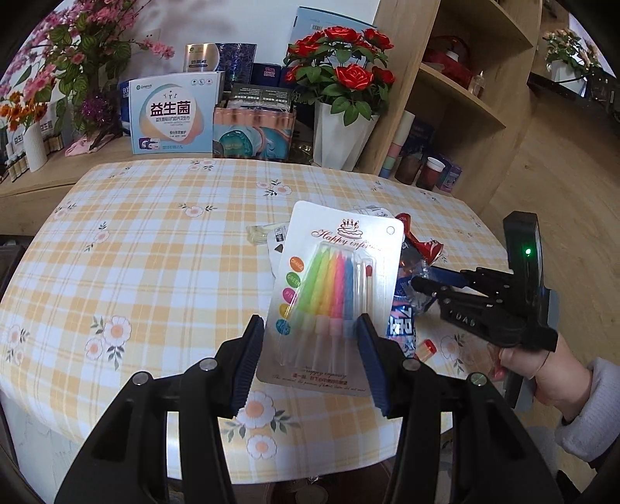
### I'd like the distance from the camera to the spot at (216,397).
It's 6.2 centimeters away.

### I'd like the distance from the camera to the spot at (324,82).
It's 43.9 centimeters away.

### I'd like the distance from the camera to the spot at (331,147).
It's 58.1 centimeters away.

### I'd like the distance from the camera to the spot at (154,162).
It's 44.9 centimeters away.

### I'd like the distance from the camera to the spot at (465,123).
It's 67.4 centimeters away.

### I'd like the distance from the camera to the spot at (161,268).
It's 26.8 centimeters away.

